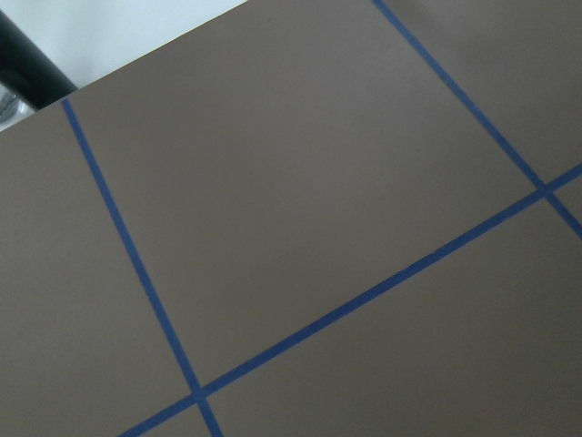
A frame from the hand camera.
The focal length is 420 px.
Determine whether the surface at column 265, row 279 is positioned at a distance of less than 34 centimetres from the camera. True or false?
false

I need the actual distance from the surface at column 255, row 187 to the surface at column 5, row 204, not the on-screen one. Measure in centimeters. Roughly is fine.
29 centimetres

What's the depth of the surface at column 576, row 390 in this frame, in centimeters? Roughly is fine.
37 centimetres

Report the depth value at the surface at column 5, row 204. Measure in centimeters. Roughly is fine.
48 centimetres

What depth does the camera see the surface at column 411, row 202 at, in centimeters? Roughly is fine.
44 centimetres

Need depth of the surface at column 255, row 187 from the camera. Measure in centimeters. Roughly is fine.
46 centimetres

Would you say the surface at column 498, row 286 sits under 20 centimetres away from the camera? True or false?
false

